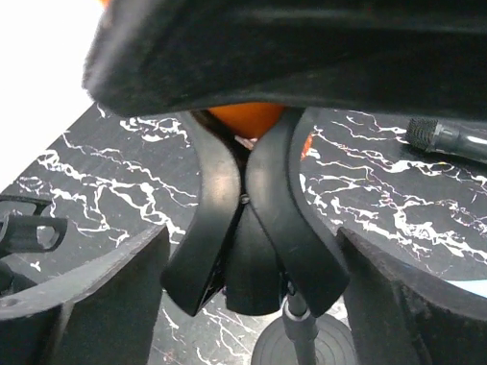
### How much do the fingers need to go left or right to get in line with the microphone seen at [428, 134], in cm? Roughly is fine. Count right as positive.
22

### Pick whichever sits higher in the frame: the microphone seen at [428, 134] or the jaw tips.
the microphone seen at [428, 134]

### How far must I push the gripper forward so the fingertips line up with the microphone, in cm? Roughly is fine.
27

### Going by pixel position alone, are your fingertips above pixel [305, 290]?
yes

